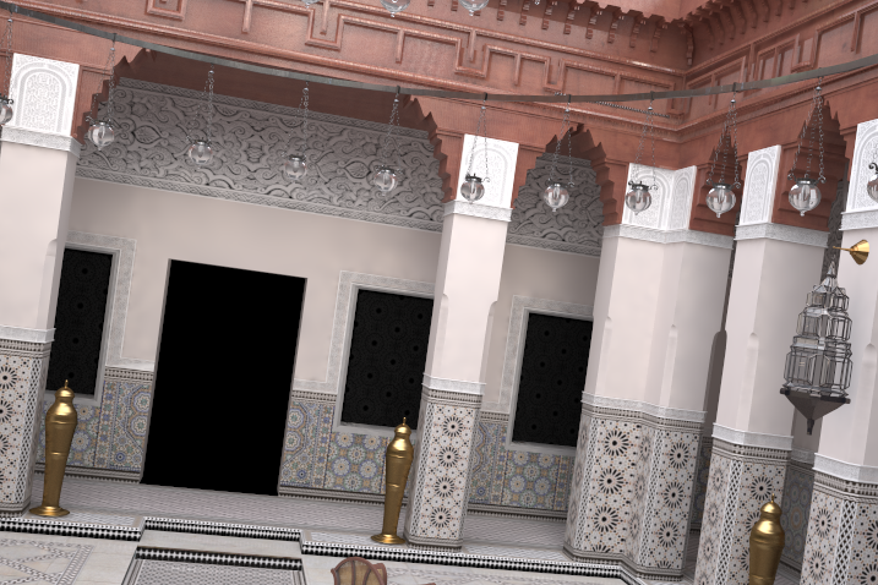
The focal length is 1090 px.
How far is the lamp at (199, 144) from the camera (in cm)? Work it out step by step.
Edges: (208, 70), (206, 165)
Physical size ~ 31.1 cm
Apparent size = sqrt((208 - 206)**2 + (165 - 70)**2) = 95 px
Depth = focal length * physical size / apparent size = 1090 * 31.1 / 95 = 356.8 cm
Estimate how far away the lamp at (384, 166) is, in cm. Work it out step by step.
Edges: (398, 87), (391, 192)
Physical size ~ 35.6 cm
Apparent size = sqrt((398 - 391)**2 + (192 - 87)**2) = 105 px
Depth = focal length * physical size / apparent size = 1090 * 35.6 / 105 = 369.6 cm
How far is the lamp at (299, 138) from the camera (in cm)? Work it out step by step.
Edges: (306, 81), (304, 175)
Physical size ~ 31.8 cm
Apparent size = sqrt((306 - 304)**2 + (175 - 81)**2) = 94 px
Depth = focal length * physical size / apparent size = 1090 * 31.8 / 94 = 368.7 cm
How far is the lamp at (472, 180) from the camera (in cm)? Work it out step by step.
Edges: (487, 94), (462, 196)
Physical size ~ 34.5 cm
Apparent size = sqrt((487 - 462)**2 + (196 - 94)**2) = 105 px
Depth = focal length * physical size / apparent size = 1090 * 34.5 / 105 = 358.1 cm
